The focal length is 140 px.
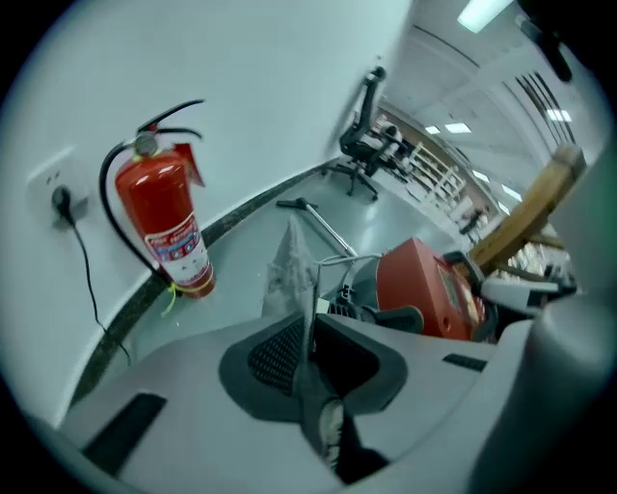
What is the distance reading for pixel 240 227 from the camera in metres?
0.641

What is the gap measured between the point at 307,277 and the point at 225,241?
56.3 cm

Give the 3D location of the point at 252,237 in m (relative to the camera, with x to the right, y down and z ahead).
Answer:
(-0.254, -0.032, 0.629)

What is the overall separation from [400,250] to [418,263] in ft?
0.156

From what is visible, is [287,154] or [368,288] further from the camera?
[287,154]

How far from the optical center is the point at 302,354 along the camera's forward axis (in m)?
0.101

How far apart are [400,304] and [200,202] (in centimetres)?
54.7

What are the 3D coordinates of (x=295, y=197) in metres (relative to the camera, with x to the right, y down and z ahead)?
(-0.090, -0.331, 0.977)

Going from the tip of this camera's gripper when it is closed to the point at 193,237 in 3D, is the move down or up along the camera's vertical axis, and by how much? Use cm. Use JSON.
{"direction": "up", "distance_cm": 6.9}

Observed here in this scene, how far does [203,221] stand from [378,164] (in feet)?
4.676

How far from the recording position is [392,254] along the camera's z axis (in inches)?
7.74

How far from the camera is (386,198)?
1796mm

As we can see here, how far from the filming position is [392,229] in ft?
4.095

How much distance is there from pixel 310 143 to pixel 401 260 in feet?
3.365

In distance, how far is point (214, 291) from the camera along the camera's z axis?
43.5 centimetres

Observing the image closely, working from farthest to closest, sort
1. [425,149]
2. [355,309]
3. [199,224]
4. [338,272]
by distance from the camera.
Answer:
1. [425,149]
2. [338,272]
3. [199,224]
4. [355,309]

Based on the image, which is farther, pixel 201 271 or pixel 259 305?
pixel 259 305

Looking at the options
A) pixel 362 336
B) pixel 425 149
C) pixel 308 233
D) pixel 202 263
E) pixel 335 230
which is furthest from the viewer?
pixel 425 149

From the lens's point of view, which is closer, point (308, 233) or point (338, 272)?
point (338, 272)

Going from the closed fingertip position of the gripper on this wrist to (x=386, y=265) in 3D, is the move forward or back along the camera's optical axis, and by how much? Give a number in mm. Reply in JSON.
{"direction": "forward", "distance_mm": 81}

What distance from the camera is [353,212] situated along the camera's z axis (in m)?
1.144

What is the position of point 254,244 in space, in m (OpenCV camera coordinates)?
(-0.233, -0.002, 0.611)

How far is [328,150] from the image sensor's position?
1329 mm

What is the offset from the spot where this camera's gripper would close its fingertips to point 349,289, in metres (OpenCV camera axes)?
(0.055, 0.016, 0.104)

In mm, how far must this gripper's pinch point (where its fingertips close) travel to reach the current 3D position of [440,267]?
184

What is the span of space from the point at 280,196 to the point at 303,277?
87.8 centimetres

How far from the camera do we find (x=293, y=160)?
0.824 meters
